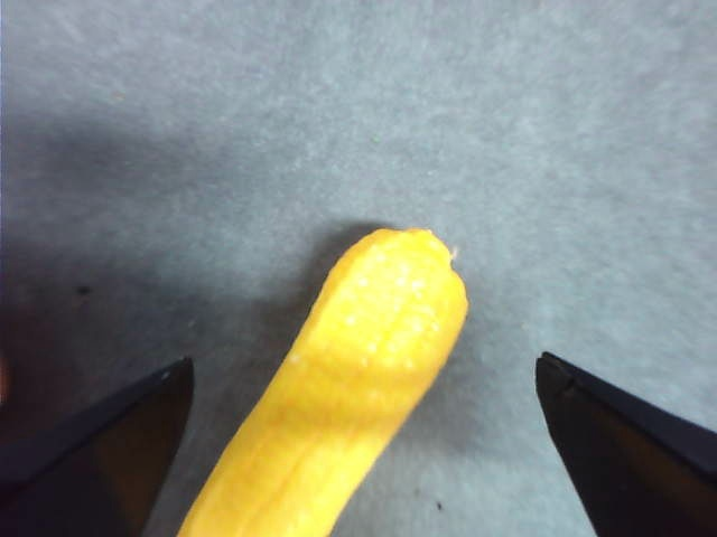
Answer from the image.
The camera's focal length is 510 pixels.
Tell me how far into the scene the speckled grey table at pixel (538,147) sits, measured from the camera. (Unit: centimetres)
It's roughly 17.8cm from the lens.
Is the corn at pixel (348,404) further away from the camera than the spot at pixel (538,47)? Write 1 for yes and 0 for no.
0
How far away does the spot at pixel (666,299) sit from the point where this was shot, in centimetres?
It's 17.5cm away.
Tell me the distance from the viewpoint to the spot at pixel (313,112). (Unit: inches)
Depth: 7.1in.
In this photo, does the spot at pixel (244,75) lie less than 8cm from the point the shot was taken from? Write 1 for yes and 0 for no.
0
